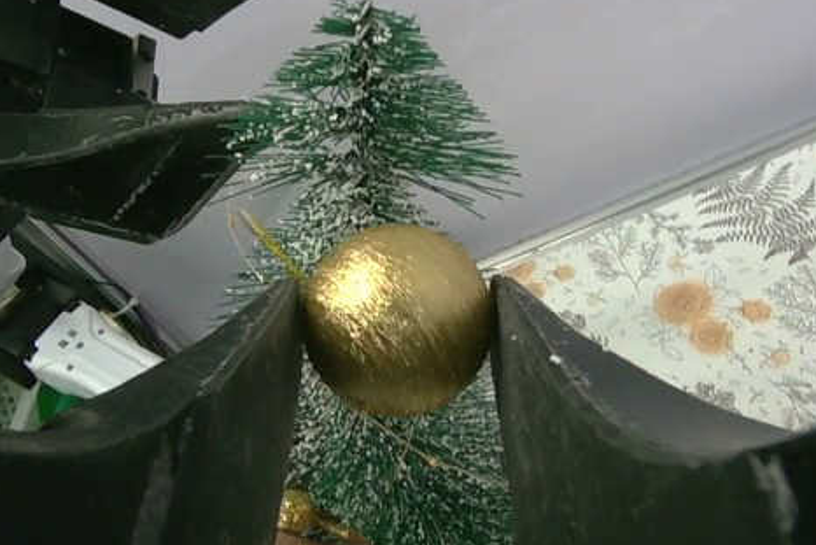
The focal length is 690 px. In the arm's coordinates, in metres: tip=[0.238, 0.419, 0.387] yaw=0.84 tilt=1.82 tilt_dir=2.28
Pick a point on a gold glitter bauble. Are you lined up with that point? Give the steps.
Gold glitter bauble: at (398, 297)
Going straight down, the gripper lands at: (391, 296)
Offset right in the image ≈ 0.006 m
Offset up in the image ≈ -0.011 m
Image right, in the arm's axes = (cos(yaw), sin(yaw)) = (cos(0.84), sin(0.84)) = (0.667, 0.745)
Image up, in the arm's axes = (-sin(yaw), cos(yaw)) = (-0.745, 0.667)
Move = offset right × image right + offset up × image up = 0.006 × (0.667, 0.745) + (-0.011) × (-0.745, 0.667) = (0.012, -0.003) m
New position = tip + move = (0.238, 0.419) + (0.012, -0.003) = (0.250, 0.416) m
Distance to move = √(0.012² + (-0.003)²) = 0.012 m
Lined up (within 0.02 m)? 0.012 < 0.02, so yes
